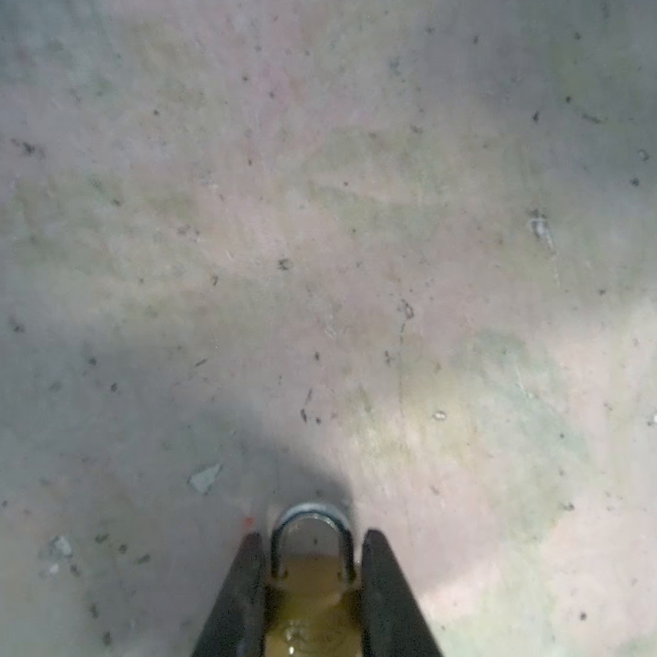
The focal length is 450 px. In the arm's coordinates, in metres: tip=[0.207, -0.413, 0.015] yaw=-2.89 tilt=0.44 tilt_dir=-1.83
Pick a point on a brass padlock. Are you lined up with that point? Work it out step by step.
Brass padlock: at (312, 590)
Spot straight below the gripper: (305, 554)
Error right in the image ≈ -0.002 m
Error up in the image ≈ 0.003 m
Image right, in the arm's axes = (cos(yaw), sin(yaw)) = (cos(-2.89), sin(-2.89)) = (-0.969, -0.249)
Image up, in the arm's axes = (-sin(yaw), cos(yaw)) = (0.249, -0.969)
Move = error right × image right + error up × image up = -0.002 × (-0.969, -0.249) + 0.003 × (0.249, -0.969) = (0.003, -0.002) m
New position = tip + move = (0.207, -0.413) + (0.003, -0.002) = (0.210, -0.415) m
Length of the move = √(0.003² + (-0.002)²) = 0.004 m
Lined up (within 0.02 m)? 0.004 < 0.02, so yes
